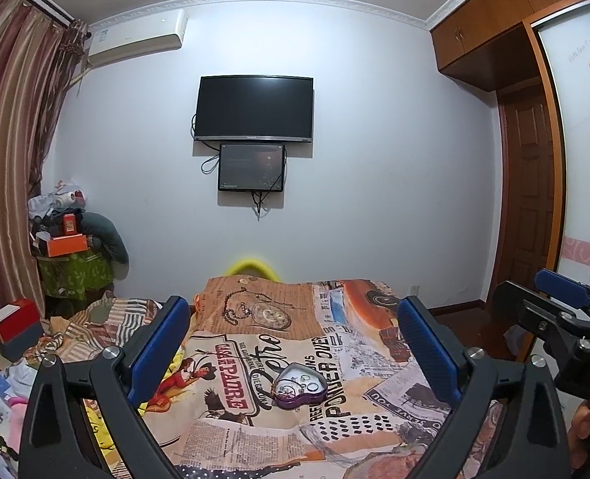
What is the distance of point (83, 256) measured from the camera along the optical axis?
117.1 centimetres

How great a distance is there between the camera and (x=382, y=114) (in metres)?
1.556

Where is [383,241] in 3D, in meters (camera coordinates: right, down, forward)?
(0.616, 0.015, 1.721)

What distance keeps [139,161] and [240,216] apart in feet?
2.680

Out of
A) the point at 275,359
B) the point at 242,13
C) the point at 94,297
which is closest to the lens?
the point at 275,359

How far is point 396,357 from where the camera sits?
0.561 meters

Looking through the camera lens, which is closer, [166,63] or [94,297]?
[94,297]

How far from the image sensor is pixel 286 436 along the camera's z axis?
32.6cm

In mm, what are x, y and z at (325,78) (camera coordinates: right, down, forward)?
(209, -1083, 1474)

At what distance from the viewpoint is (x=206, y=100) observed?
1358mm

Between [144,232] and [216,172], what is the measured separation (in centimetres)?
66.0

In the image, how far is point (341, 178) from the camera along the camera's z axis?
5.283 feet

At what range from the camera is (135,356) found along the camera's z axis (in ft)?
0.246

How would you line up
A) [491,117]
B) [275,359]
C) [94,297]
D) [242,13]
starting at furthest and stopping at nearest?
1. [491,117]
2. [242,13]
3. [94,297]
4. [275,359]

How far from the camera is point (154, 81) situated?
1350 millimetres

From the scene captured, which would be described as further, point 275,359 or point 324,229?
point 324,229

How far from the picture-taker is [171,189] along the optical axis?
150.8 centimetres

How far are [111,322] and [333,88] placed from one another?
6.071 feet

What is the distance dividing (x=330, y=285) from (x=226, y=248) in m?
0.833

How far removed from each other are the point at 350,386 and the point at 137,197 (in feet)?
5.496

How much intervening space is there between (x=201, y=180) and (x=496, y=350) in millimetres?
2326

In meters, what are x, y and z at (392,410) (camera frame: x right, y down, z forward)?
(0.171, 0.306, 0.356)

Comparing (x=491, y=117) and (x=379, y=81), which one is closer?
(x=379, y=81)
